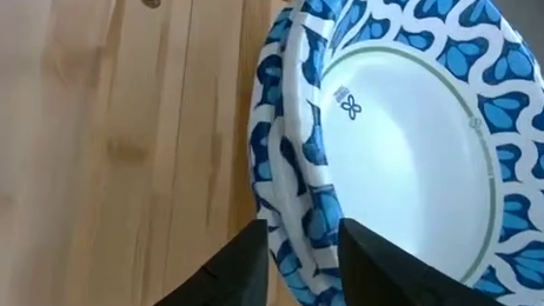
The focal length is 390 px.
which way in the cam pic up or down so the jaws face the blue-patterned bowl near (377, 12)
Up
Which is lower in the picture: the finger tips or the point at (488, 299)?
The point at (488, 299)
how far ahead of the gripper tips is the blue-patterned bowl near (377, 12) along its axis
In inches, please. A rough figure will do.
4 in
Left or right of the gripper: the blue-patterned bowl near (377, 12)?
Right
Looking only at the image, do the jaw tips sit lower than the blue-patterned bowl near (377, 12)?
Yes
